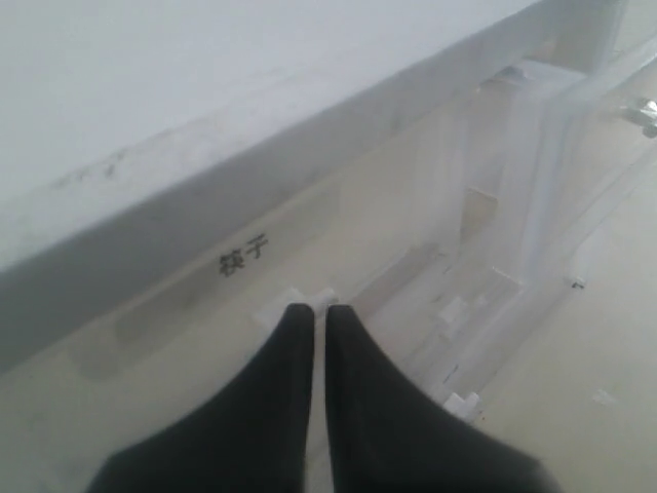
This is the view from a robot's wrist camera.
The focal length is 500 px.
Measure the spot at [246, 256] to the point at [281, 433], straight line. Measure in millimeters. Roughly is fine. -> 68
does the point at [609, 387] sit closer to the lens than the spot at [246, 256] does
Reply YES or NO. -> NO
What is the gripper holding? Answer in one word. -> Nothing
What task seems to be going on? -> The gripper seems to be reaching toward a clear plastic container or dispenser, though the exact task isn't clear.
How far back from the lens is the point at [281, 433]? Measure in millimeters. Roughly is fine. -> 63
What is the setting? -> It is a close-up of a white-edged unit with clear plastic panels and a plain pale surface beside it.
